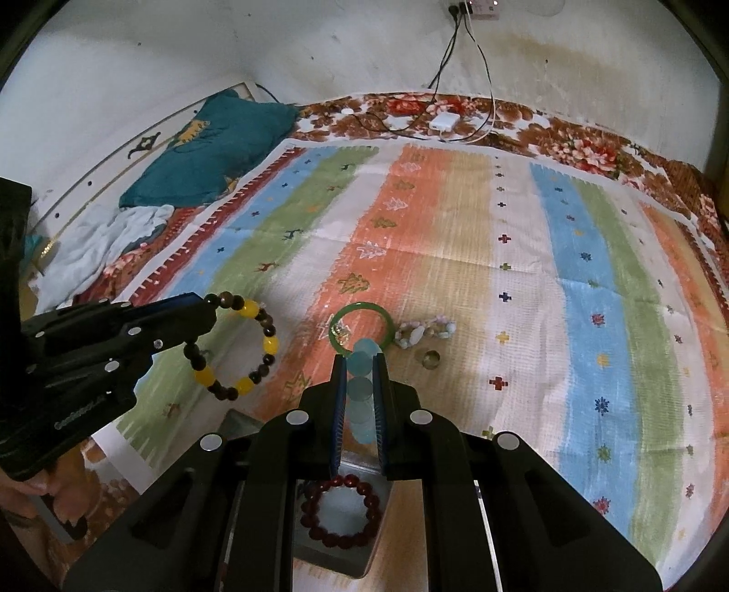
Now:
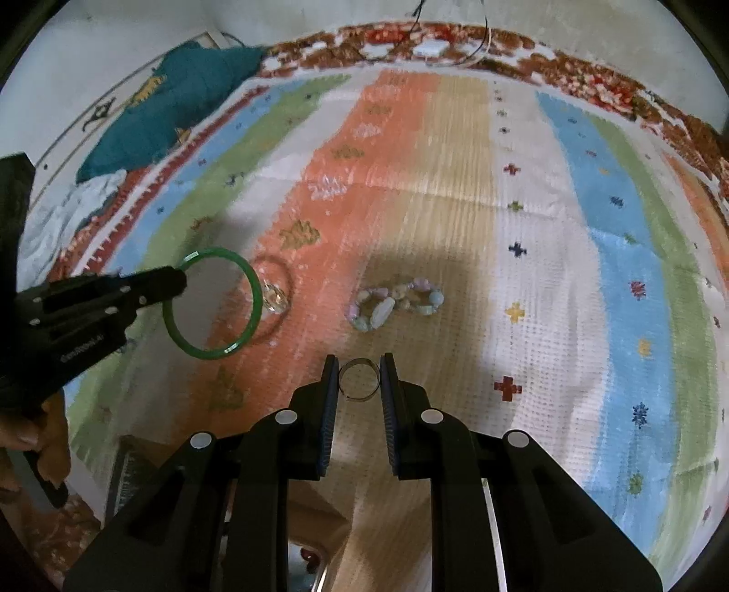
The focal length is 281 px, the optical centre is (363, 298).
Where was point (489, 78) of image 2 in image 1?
[491, 153]
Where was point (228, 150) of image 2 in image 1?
[280, 207]
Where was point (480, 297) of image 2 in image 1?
[479, 328]
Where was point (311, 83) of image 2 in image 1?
[344, 151]
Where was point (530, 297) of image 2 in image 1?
[513, 327]
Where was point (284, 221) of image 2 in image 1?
[341, 272]
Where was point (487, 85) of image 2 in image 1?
[490, 161]
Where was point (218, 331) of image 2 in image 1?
[294, 347]
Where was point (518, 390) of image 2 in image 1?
[506, 384]
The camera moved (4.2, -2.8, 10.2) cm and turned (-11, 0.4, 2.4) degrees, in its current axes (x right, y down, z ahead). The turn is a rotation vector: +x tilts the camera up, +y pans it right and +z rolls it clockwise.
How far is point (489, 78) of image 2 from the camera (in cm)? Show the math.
In image 1: (491, 153)
Lens distortion: too large to triangulate
Depth by eye ≈ 39.9 cm
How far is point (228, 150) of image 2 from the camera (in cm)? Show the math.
In image 1: (280, 207)
Lens distortion: too large to triangulate
Depth by eye ≈ 37.2 cm
